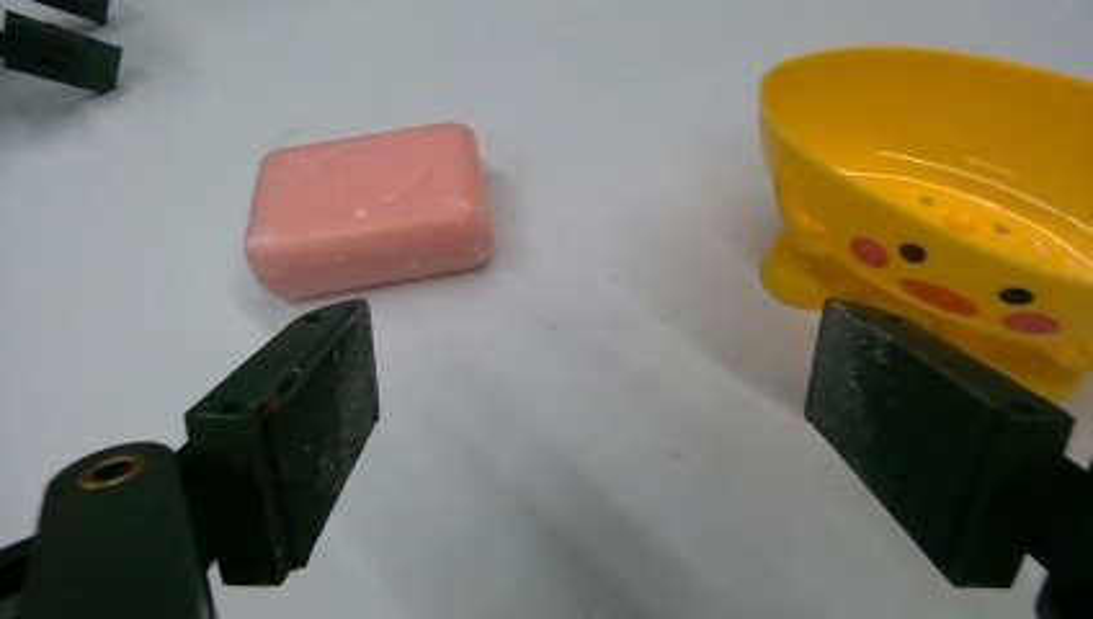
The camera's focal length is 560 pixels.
1. 3 inches of clearance, enough for the pink soap?
(A) No
(B) Yes
(B)
2. Length of the pink soap (longest side)?
(A) 5.0 inches
(B) 2.9 inches
(B)
3. Not the pixel distance, the real one: how far is the yellow dish at pixel (x=926, y=145) from the pink soap at pixel (x=369, y=212)?
(A) 14.4 inches
(B) 6.7 inches
(B)
4. Estimate the camera's range to the yellow dish.
(A) 12.9 inches
(B) 18.2 inches
(C) 9.2 inches
(D) 6.5 inches
(D)
